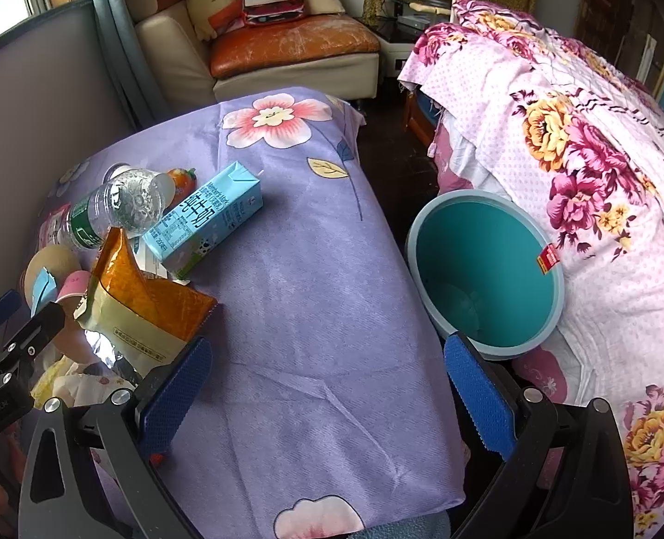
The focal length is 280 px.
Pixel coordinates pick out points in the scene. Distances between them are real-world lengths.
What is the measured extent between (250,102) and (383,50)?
102.2 centimetres

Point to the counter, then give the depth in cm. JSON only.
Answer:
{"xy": [296, 310], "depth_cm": 23.9}

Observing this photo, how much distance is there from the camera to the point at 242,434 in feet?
0.627

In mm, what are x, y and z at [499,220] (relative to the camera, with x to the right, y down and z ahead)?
(253, -72, 374)

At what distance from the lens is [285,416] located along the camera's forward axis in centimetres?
19.8

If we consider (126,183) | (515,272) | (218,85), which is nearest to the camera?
(126,183)

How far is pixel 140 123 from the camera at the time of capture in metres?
0.777

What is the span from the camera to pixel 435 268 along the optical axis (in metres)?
0.474

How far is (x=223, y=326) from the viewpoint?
0.234 metres

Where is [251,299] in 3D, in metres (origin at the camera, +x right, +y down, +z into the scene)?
(-0.071, 0.027, 0.245)

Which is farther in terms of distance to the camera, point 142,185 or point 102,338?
point 142,185

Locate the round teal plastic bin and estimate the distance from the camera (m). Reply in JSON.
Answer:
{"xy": [485, 278], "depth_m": 0.458}

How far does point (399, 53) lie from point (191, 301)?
140.2 centimetres

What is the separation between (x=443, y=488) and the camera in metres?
0.162

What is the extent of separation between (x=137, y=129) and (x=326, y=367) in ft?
3.713

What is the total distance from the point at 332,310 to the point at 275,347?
57 millimetres

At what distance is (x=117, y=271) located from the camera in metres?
0.165

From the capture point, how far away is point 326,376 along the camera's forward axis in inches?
8.35

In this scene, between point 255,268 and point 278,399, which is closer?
point 278,399
